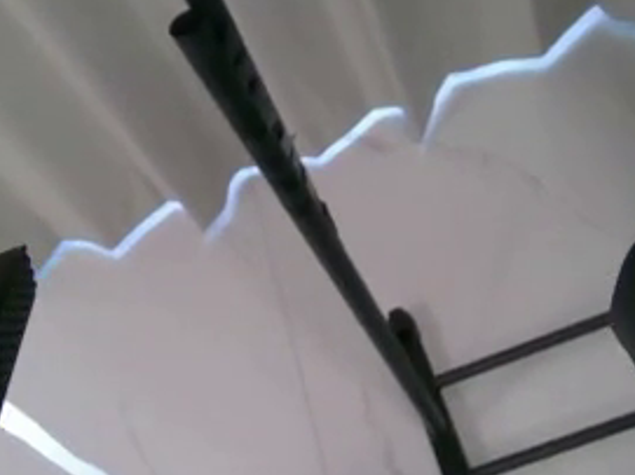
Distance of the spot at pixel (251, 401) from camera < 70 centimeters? nope
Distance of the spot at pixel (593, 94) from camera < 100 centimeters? nope
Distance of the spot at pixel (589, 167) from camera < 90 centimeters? nope
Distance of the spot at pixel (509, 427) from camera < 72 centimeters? nope
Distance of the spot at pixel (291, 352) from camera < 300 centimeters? yep
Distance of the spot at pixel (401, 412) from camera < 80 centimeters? nope
